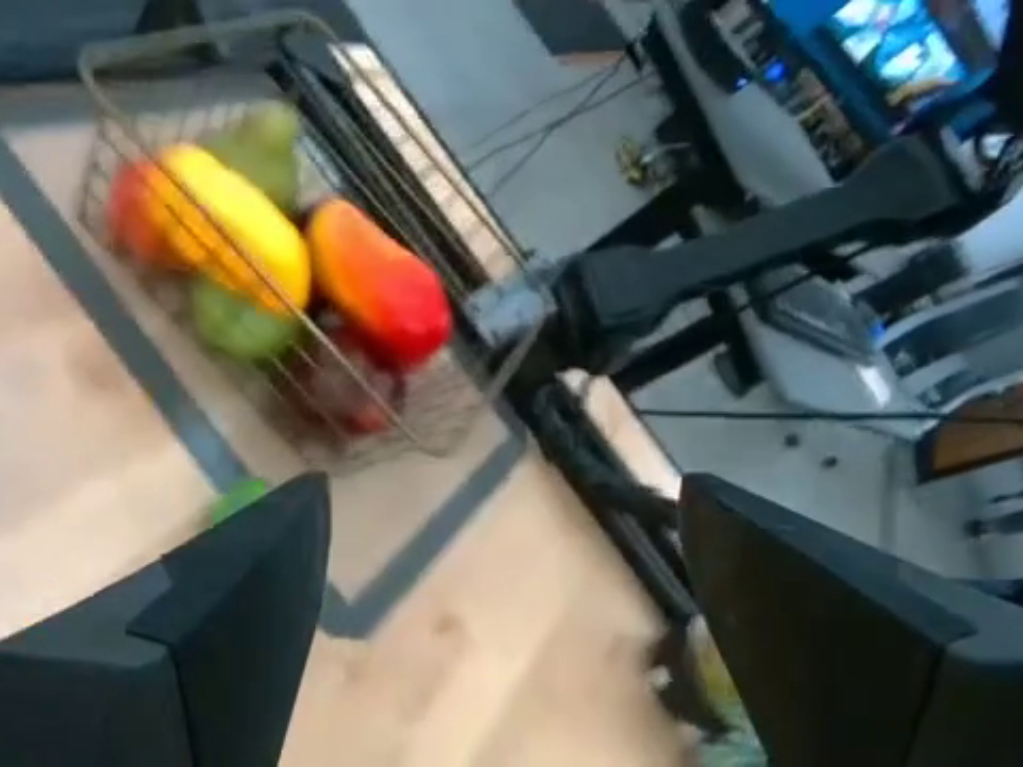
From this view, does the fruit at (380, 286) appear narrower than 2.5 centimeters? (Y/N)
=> N.
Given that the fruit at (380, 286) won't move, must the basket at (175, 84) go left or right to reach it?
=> right
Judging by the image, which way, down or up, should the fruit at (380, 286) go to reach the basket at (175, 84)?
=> up
